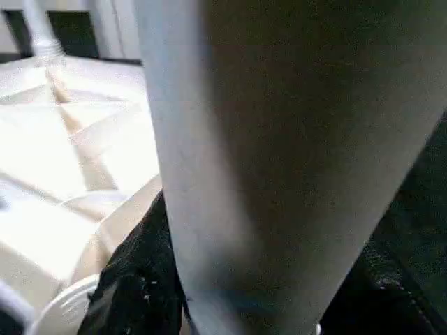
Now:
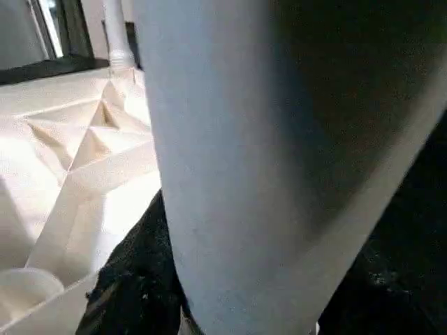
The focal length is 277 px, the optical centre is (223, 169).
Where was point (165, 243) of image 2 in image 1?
on the gripper
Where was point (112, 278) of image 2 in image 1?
on the gripper
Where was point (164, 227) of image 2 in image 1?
on the gripper
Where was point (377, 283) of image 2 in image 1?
on the gripper
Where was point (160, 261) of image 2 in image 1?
on the gripper
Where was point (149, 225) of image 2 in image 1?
on the gripper
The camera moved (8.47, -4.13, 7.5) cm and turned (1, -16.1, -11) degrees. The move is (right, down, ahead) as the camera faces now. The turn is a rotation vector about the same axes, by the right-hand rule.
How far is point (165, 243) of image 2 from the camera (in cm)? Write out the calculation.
Same point in image 1: it moves with the camera, so can't triangulate
Depth: about 7.6 cm
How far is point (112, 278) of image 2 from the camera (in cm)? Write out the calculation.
Same point in image 1: it moves with the camera, so can't triangulate
Depth: about 6.2 cm
